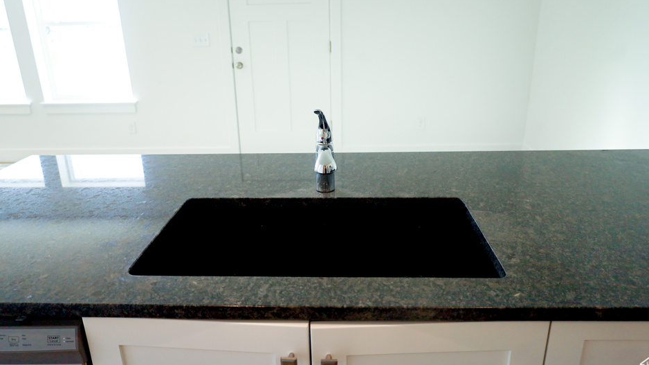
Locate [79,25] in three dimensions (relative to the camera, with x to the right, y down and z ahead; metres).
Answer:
(-2.21, -1.40, 3.90)

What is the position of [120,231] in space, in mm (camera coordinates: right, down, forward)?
(-417, 100, 883)

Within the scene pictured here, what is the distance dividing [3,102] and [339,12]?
3.20 metres

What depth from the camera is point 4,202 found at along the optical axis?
1.05 metres

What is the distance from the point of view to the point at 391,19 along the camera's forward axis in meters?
3.74

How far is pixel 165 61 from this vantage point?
153 inches

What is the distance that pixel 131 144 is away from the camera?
414 cm

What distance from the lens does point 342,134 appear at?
407 cm

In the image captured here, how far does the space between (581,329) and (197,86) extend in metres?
3.76

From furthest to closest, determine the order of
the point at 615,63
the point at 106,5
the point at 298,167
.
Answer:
the point at 106,5 → the point at 615,63 → the point at 298,167

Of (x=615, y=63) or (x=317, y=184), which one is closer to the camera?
(x=317, y=184)

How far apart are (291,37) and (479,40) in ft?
5.28

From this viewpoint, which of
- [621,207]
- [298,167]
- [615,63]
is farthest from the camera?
[615,63]

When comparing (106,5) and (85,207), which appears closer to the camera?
(85,207)

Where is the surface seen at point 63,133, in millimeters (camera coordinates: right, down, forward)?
(-2476, -465, 4105)

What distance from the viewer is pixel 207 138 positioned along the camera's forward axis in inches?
162

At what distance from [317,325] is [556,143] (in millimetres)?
3393

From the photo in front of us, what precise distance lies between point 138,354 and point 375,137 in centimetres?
353

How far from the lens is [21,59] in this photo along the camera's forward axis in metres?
3.83

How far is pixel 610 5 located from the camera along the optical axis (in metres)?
2.75

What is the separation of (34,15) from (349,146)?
3023 millimetres

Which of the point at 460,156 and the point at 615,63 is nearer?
the point at 460,156

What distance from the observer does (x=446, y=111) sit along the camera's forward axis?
399 centimetres
